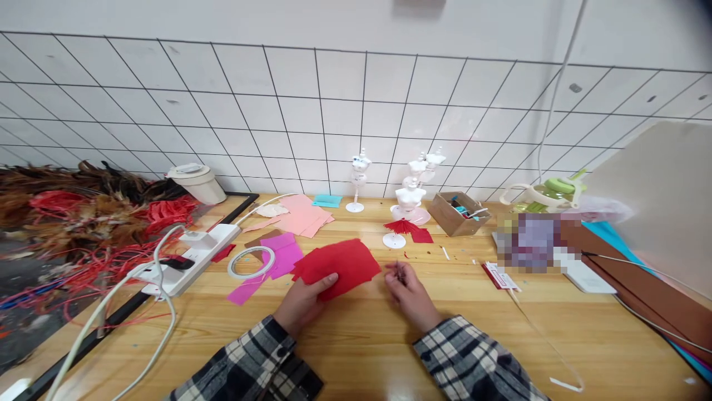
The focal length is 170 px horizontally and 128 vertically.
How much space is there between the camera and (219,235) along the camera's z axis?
0.425 meters

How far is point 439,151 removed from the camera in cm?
48.4

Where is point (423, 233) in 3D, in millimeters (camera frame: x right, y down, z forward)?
(177, 118, 503)

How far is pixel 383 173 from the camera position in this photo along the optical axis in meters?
0.575

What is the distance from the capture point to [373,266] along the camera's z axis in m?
0.305

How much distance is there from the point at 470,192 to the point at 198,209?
0.986 meters

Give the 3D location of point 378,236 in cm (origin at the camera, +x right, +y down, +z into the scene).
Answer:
(4.6, 12.5, 49.5)

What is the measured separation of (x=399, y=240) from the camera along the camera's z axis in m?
0.481

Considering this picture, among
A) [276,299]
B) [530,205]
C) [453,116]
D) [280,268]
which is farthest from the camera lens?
[530,205]

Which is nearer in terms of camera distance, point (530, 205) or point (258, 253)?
point (258, 253)

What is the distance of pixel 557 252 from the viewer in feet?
1.674

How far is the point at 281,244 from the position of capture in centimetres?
44.6

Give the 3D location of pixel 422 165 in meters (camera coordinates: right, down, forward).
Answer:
(0.154, -0.126, 0.444)

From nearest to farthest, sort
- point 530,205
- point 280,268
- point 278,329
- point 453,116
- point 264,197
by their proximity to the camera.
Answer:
1. point 278,329
2. point 280,268
3. point 453,116
4. point 530,205
5. point 264,197

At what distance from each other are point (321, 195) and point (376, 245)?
322mm

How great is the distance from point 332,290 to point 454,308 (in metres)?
0.256

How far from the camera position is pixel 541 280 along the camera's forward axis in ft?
1.315

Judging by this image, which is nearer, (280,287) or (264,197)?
(280,287)

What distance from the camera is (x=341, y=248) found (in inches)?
12.91

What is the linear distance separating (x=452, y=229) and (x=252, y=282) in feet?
1.704

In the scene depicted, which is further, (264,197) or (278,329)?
(264,197)

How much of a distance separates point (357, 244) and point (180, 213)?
51.3 cm

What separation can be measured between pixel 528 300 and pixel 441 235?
0.778ft
